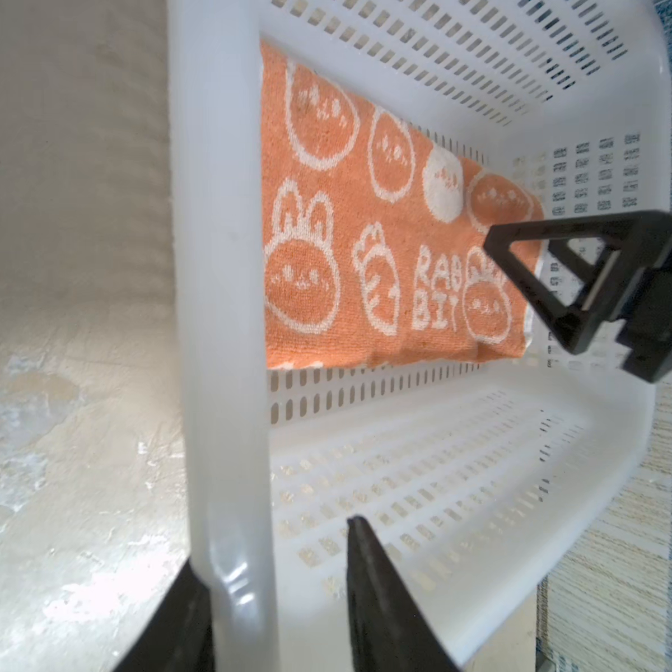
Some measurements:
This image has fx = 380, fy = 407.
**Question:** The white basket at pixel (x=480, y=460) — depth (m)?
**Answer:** about 0.212 m

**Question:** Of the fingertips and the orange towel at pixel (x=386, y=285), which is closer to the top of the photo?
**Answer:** the orange towel at pixel (x=386, y=285)

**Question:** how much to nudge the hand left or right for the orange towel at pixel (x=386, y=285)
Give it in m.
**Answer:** right by 0.058 m

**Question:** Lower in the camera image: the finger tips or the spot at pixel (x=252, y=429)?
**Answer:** the finger tips

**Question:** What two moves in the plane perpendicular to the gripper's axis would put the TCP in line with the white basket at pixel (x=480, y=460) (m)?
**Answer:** right by 0.109 m, down by 0.072 m

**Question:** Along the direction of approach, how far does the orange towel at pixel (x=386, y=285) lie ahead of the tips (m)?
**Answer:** about 0.141 m

